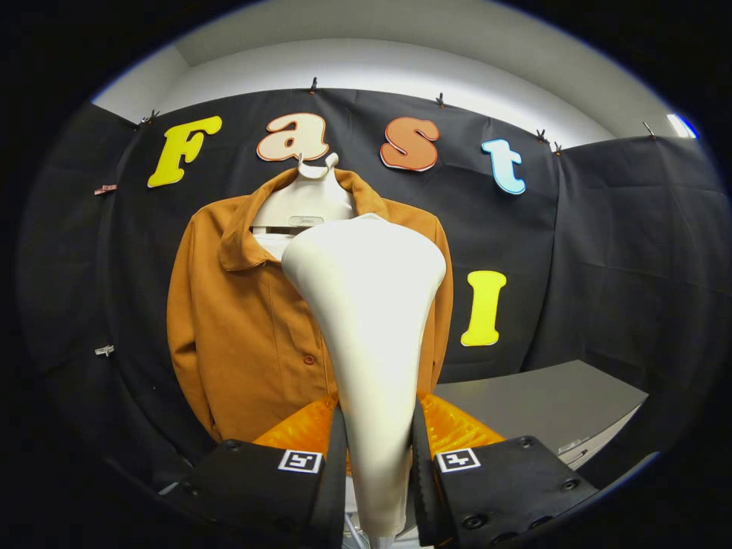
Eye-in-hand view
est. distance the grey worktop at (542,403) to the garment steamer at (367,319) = 19 inches
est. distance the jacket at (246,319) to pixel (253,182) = 22 inches
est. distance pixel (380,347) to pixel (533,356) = 44 inches
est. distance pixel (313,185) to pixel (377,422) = 14 inches
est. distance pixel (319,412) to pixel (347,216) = 11 inches
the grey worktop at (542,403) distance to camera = 13 inches
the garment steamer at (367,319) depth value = 4 inches
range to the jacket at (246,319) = 12 inches
